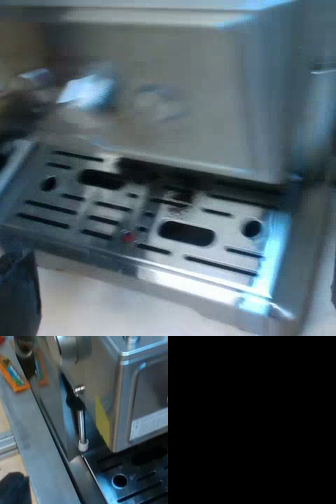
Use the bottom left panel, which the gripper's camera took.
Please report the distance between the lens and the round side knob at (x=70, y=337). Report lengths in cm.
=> 24.6
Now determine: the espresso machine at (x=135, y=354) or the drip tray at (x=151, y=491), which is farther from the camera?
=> drip tray
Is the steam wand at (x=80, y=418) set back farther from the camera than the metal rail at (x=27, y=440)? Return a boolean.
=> false
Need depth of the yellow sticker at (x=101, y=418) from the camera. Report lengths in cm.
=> 25.5
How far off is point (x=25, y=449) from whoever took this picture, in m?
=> 0.474
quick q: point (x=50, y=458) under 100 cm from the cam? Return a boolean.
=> true
